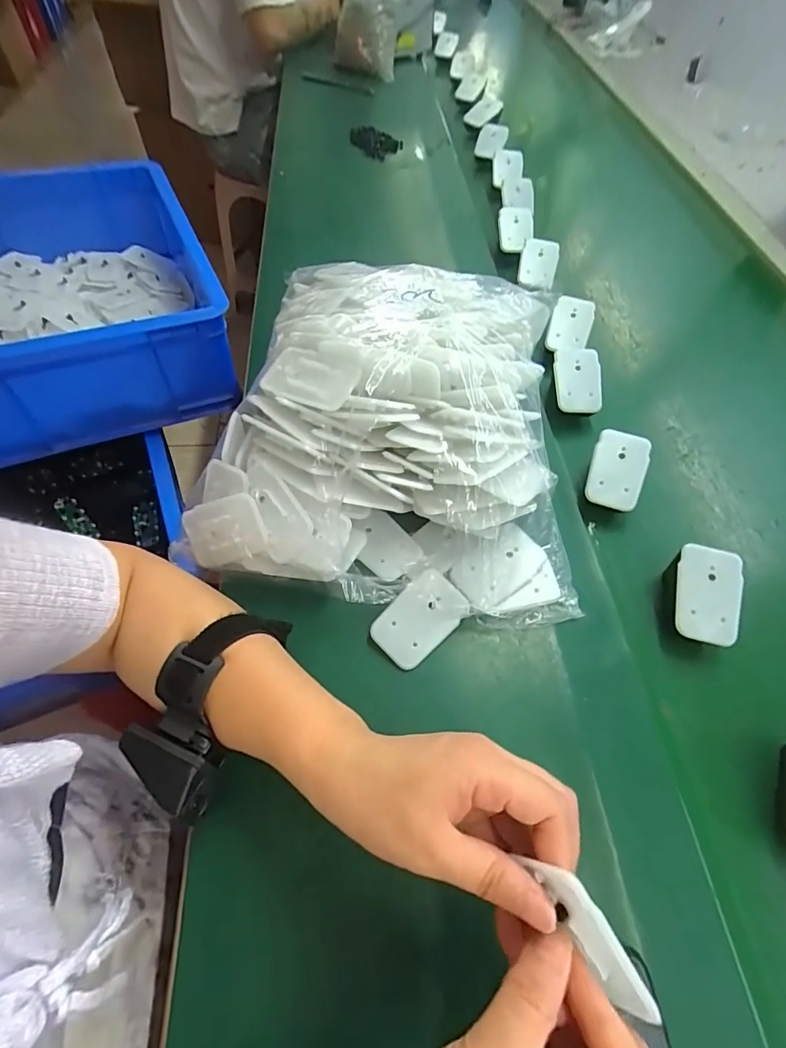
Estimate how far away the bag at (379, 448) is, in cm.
37.2
